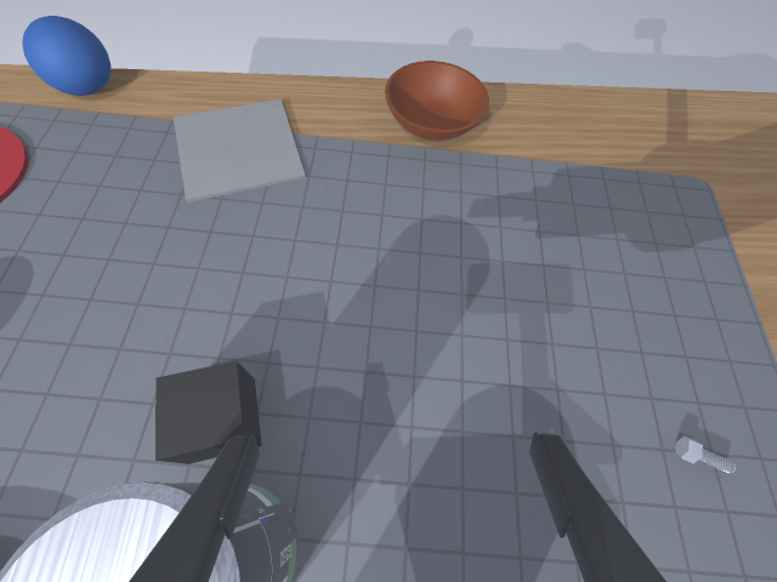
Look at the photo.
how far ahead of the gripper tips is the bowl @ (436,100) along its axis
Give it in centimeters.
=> About 32.2 cm, forward only.
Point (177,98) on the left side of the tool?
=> yes
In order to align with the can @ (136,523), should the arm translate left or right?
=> I'm going with left.
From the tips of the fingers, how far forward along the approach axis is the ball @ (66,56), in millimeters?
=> Approximately 271 mm.
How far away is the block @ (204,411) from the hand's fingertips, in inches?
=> Distance is 4.8 in.
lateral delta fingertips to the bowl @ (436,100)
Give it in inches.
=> Should be 1.6 in to the right.
